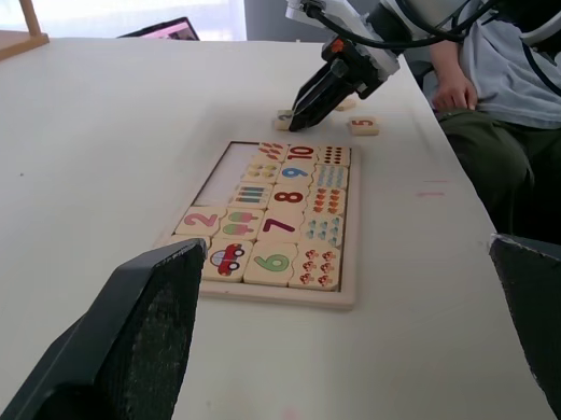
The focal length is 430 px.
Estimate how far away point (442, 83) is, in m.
1.014
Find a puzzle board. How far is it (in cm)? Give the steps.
Pixel: (274, 212)
Edge pixels: (177, 219), (358, 228)
Apparent size = sqrt((358 - 177)^2 + (228 - 219)^2) = 181 px
Physical size: about 12.4 cm
Depth = focal length * physical size / apparent size = 430 * 12.4 / 181 = 29.5 cm
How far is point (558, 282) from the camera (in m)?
0.076
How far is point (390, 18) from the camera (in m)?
0.369
